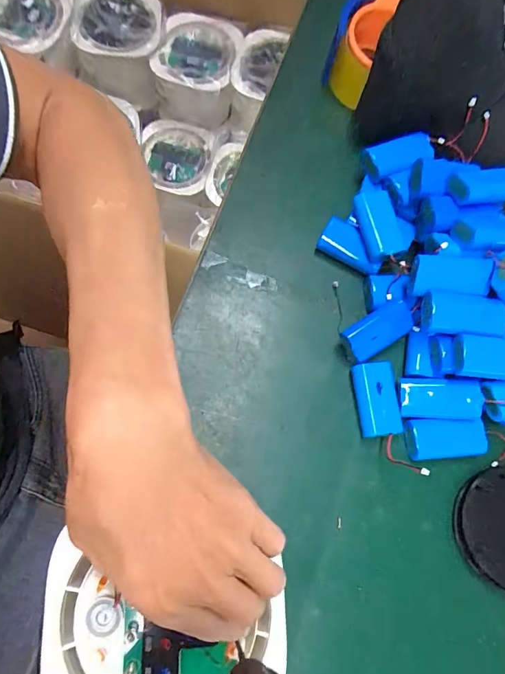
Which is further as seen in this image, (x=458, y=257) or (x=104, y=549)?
(x=458, y=257)

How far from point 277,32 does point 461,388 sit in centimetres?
59.9

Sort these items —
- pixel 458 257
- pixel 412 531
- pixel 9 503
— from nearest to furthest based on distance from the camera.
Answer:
pixel 412 531, pixel 458 257, pixel 9 503

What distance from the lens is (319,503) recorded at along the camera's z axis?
35.2 centimetres

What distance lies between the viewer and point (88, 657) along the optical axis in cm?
20.9

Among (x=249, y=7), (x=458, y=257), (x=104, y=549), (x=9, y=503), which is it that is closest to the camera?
(x=104, y=549)

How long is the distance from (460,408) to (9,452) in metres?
0.475

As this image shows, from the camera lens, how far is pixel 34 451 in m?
0.472

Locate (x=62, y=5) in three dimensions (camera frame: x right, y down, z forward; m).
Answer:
(-0.269, -0.456, 0.622)

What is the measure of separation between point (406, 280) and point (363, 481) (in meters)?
0.199

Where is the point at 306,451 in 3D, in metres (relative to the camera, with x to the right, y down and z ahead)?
(0.048, 0.106, 0.363)

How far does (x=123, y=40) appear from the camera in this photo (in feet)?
2.026

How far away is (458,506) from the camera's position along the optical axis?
0.360 m

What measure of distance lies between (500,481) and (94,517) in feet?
1.185

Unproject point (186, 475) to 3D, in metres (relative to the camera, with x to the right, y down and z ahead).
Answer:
(-0.030, 0.064, 0.177)

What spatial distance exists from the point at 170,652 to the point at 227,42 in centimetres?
76.0

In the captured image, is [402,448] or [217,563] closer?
[217,563]

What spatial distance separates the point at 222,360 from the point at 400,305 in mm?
172

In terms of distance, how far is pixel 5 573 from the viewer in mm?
419

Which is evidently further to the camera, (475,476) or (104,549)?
(475,476)

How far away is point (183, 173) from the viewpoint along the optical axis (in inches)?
27.23

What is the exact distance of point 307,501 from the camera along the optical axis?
1.157 ft

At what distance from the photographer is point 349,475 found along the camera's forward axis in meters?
0.359
